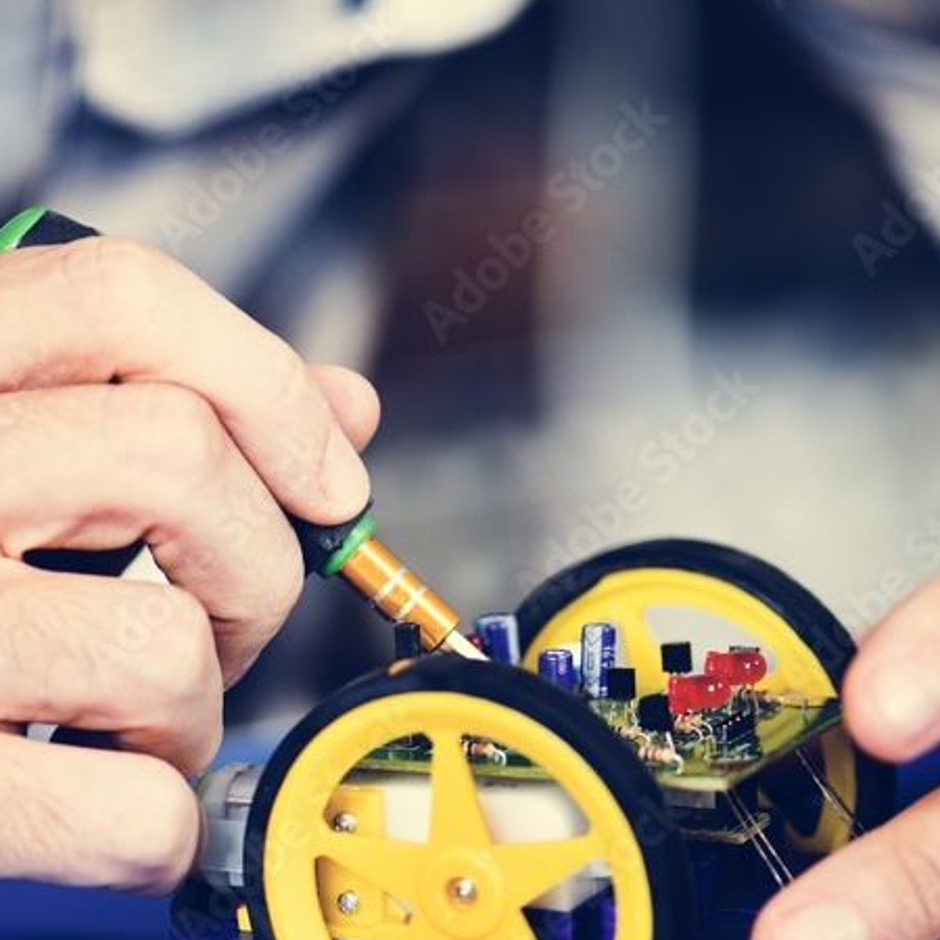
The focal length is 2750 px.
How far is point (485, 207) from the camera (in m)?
0.62
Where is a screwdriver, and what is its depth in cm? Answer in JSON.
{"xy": [316, 539], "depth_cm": 44.2}
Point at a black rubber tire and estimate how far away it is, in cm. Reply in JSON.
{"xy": [746, 581], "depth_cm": 47.1}
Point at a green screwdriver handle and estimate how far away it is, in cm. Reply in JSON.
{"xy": [312, 535], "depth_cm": 44.2}
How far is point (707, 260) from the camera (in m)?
0.62
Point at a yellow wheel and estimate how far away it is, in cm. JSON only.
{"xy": [471, 874], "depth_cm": 40.2}
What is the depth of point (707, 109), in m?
0.61
